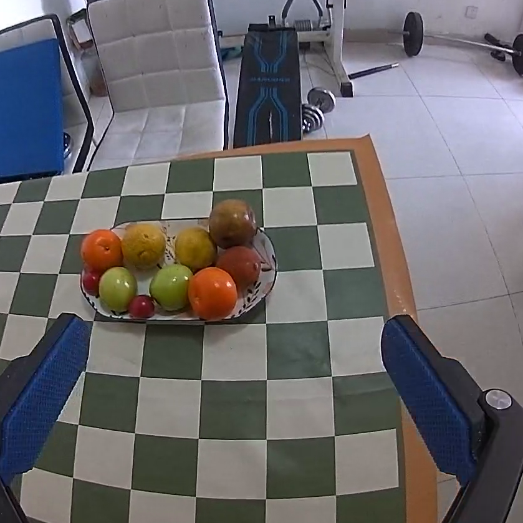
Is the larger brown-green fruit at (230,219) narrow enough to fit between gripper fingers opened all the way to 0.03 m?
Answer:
no
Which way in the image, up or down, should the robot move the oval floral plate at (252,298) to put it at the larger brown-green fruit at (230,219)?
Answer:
up
